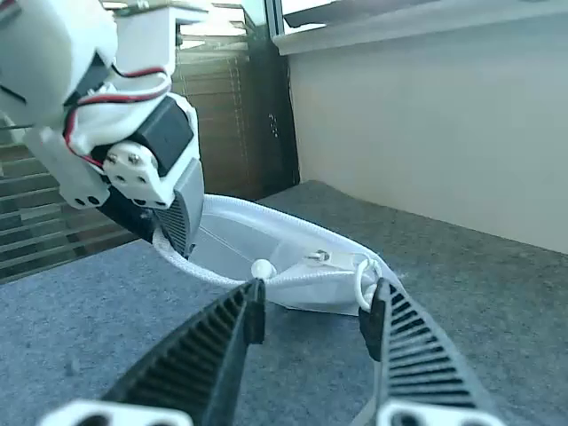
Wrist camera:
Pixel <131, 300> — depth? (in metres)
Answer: 0.430
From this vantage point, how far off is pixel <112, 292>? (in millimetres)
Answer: 449
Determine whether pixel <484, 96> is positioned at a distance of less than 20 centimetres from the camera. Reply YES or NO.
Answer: NO
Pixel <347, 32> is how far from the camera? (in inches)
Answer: 21.7
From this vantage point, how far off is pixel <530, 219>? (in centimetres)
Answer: 45.7
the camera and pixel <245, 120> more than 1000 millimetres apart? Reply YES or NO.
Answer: NO
